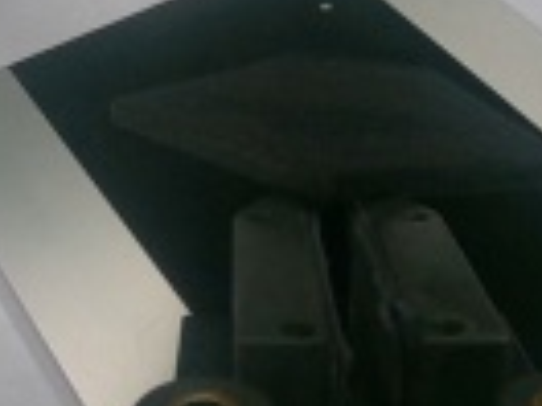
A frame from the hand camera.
(1) Taking point 88,338 as the reference, how far behind it is point 149,26 in depth? Reply in plain English.
Solution: The front-to-back separation from point 88,338 back to point 149,26 is 60 millimetres.
(2) Would point 133,84 be farther from the viewpoint than point 59,256? Write 1 for yes and 0 for no.
Solution: 1
(3) So how far away from us is the glossy black plate at 207,75 in this picture? Reply in plain English.
Solution: Seen from the camera, the glossy black plate at 207,75 lies at a depth of 238 millimetres.
(4) distance camera point 108,174
Reply in plain English.
Solution: The image puts point 108,174 at a depth of 216 millimetres.
